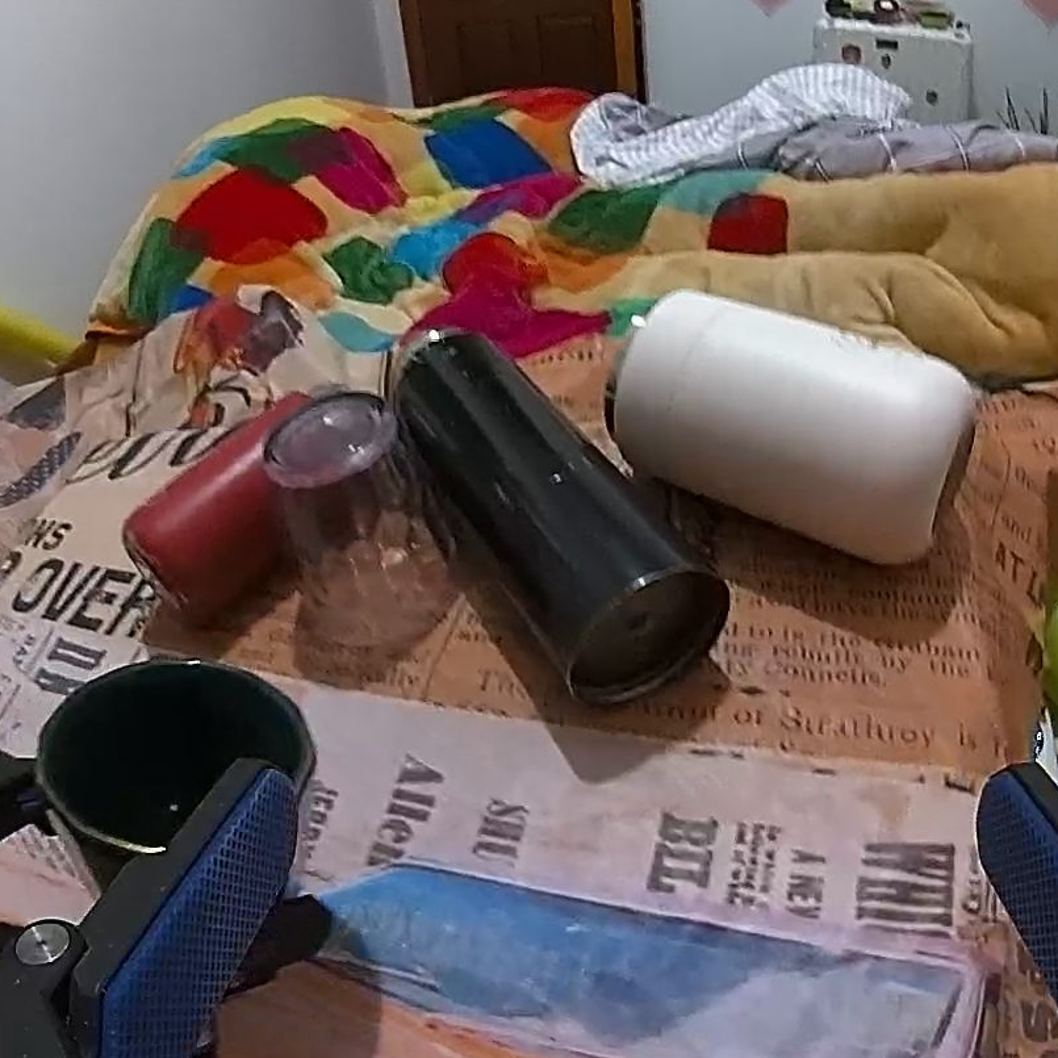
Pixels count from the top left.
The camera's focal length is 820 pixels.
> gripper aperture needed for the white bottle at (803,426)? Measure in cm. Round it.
~8 cm.
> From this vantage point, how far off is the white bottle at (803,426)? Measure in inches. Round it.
~11 in.
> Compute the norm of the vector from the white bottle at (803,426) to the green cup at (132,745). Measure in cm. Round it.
~25 cm.
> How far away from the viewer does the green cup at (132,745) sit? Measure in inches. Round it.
~8 in.
